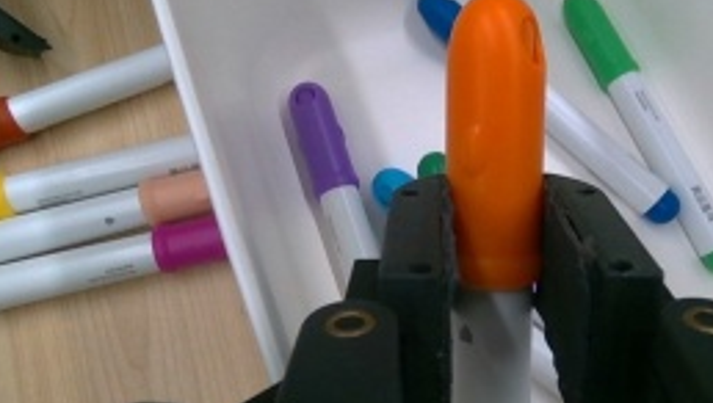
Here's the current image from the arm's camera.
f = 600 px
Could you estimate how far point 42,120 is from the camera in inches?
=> 9.5
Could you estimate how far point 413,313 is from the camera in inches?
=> 2.9
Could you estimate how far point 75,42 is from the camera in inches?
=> 10.4
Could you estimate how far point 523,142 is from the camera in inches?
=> 3.8
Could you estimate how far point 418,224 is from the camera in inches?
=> 3.5
